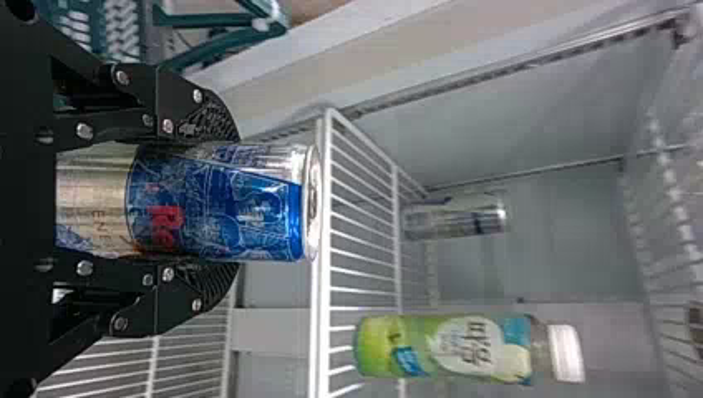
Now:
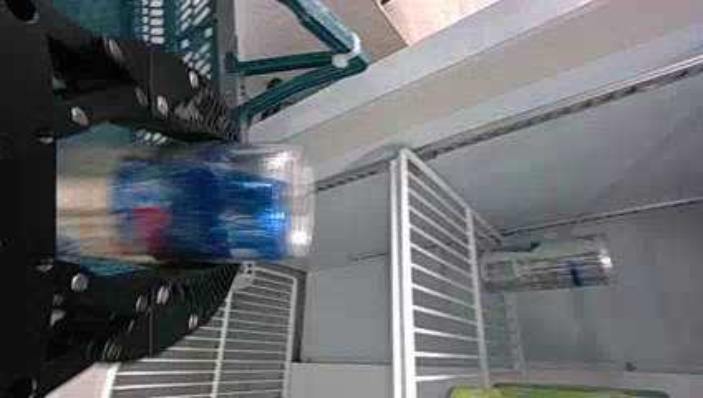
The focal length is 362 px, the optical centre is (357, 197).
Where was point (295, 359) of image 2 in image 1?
[238, 305]
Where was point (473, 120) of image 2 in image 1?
[391, 85]
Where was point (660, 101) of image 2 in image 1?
[545, 78]
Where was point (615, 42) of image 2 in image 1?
[505, 24]
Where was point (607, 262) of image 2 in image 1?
[502, 214]
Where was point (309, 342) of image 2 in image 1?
[251, 289]
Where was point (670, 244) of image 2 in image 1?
[561, 199]
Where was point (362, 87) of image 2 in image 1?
[285, 49]
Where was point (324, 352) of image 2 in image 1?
[262, 297]
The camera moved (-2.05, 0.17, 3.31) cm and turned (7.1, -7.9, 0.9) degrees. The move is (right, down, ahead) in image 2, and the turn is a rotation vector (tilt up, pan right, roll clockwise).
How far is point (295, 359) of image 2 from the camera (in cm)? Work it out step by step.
In image 1: (238, 305)
Lens distortion: small
Corrected for the turn = (238, 305) rotated by (-7.1, 7.9, -0.9) degrees = (289, 353)
Shift in x = 289 − 295 = -6 px, too small to triangulate
Depth ≈ 74.0 cm
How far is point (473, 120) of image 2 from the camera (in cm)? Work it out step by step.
In image 1: (391, 85)
Lens distortion: small
Corrected for the turn = (391, 85) rotated by (-7.1, 7.9, -0.9) degrees = (439, 130)
Shift in x = 439 − 473 = -34 px
Pixels from centre = 439 − 357 = 82 px
Depth = (focal length × move right − pixels from centre × move ahead) ÷ shift = (362 × (-2.05) − 82 × 3.31) ÷ (-34) = (-742.1 − 271.42) ÷ (-34) = -1013.52 ÷ (-34) = 29.8 cm
